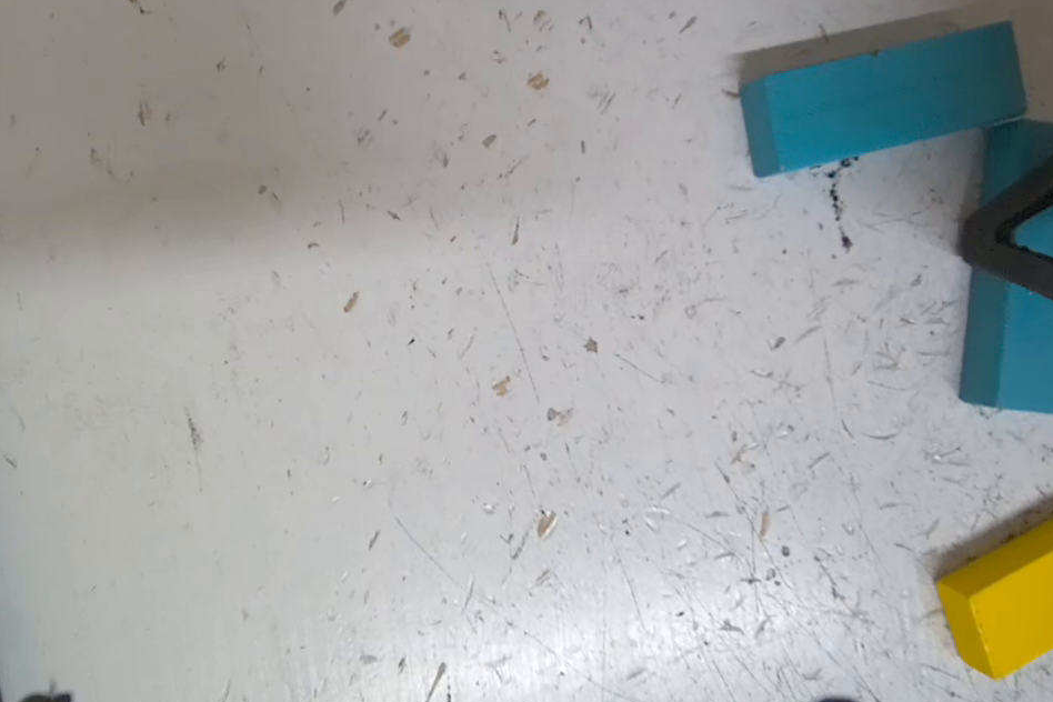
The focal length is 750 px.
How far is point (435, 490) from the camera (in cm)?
23.7
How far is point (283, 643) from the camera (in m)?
0.232
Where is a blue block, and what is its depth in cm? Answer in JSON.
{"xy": [928, 88], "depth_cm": 23.9}
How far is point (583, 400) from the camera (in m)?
0.243
